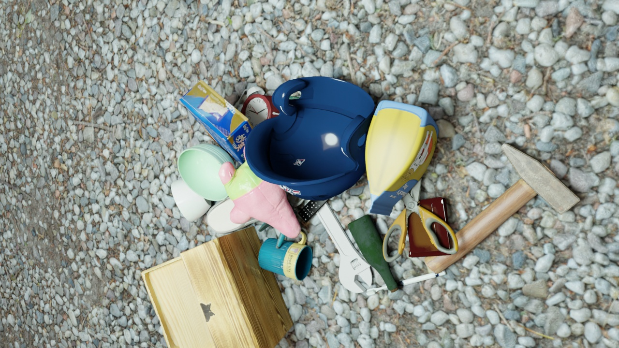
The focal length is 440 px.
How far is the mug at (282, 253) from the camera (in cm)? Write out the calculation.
Opposite edges: (258, 256), (312, 256)
True span across the view ≈ 13.1 cm
Apparent span = 312 - 258 = 54 px
Distance = focal length × true span / apparent span = 440 × 13.1 / 54 = 106.7 cm
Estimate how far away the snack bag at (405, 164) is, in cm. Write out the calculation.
Opposite edges: (409, 104), (384, 215)
True span across the view ≈ 21.8 cm
Apparent span = √((409 - 384)² + (215 - 104)²) = 114 px
Distance = focal length × true span / apparent span = 440 × 21.8 / 114 = 84.1 cm
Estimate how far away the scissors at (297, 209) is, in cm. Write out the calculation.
Opposite edges: (290, 194), (259, 231)
True span across the view ≈ 11.6 cm
Apparent span = √((290 - 259)² + (231 - 194)²) = 48 px
Distance = focal length × true span / apparent span = 440 × 11.6 / 48 = 106.3 cm
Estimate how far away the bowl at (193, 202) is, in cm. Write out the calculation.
Opposite edges: (171, 185), (206, 212)
True span across the view ≈ 11.7 cm
Apparent span = √((206 - 171)² + (212 - 185)²) = 44 px
Distance = focal length × true span / apparent span = 440 × 11.7 / 44 = 117.0 cm
